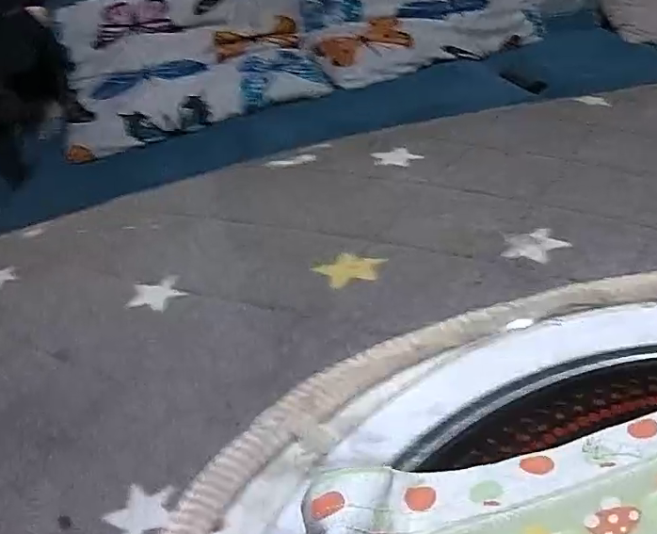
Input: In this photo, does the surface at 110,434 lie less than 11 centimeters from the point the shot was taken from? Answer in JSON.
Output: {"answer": false}
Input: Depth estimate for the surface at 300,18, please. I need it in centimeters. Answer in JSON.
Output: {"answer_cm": 160.5}
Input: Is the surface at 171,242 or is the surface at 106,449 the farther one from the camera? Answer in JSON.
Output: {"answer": "surface at 171,242"}
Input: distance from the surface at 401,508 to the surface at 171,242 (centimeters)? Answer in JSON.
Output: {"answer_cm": 19.8}
